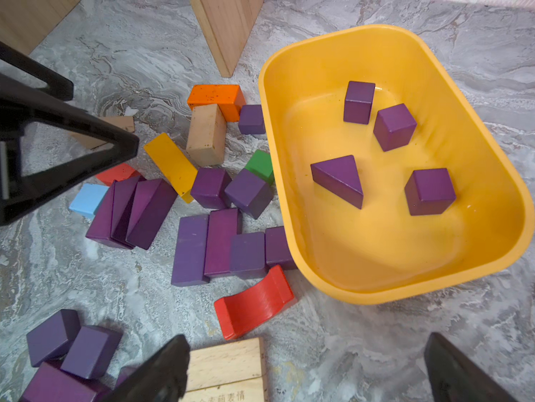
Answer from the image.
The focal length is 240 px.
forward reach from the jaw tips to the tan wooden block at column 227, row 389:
4 centimeters
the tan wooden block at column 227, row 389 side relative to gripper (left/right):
left
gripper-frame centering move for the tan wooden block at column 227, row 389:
left 6 centimeters, then down 10 centimeters
